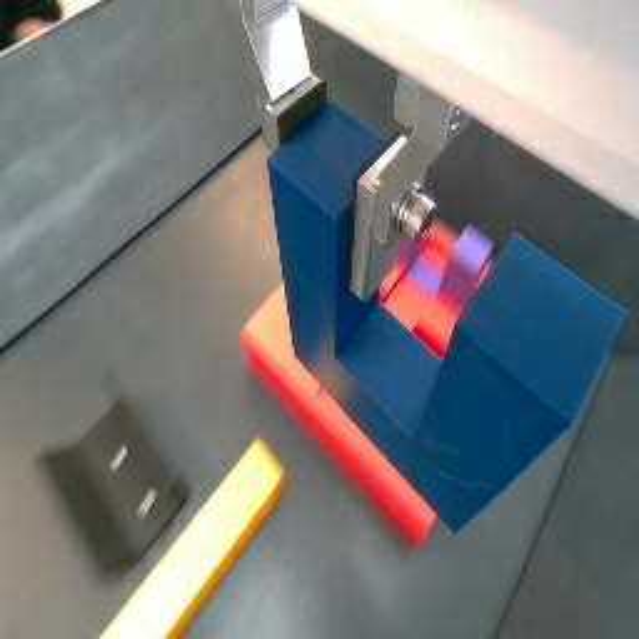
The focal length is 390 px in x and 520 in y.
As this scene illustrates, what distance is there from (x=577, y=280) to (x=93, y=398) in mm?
467

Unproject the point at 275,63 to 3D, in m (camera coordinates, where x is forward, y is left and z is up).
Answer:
(0.117, 0.011, 0.058)

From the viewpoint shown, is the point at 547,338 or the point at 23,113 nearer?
the point at 547,338

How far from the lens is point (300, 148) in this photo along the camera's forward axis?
12.5 cm

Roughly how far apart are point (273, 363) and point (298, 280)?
0.255m

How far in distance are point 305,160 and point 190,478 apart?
341mm

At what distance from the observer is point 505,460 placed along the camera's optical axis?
0.364ft

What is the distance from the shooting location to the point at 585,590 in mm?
315

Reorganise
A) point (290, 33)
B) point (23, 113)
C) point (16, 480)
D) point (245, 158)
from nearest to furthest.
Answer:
point (290, 33)
point (16, 480)
point (23, 113)
point (245, 158)

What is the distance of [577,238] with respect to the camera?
423mm

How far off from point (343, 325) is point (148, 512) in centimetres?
31.5

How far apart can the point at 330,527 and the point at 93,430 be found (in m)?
0.261

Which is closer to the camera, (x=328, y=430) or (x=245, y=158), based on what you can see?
(x=328, y=430)

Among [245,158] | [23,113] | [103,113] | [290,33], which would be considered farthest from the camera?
[245,158]

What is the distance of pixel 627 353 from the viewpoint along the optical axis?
439 millimetres

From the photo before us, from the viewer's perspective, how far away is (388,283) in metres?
0.435

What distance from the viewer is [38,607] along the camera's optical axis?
350 mm

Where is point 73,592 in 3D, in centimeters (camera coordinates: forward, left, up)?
(35.5, 22.0, -18.9)

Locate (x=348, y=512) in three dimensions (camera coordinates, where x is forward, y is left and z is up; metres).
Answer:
(0.383, -0.035, -0.144)

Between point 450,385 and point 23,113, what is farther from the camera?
point 23,113

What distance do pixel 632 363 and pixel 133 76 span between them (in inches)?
26.52

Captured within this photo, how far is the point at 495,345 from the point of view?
0.093 m

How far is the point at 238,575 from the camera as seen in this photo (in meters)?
0.361
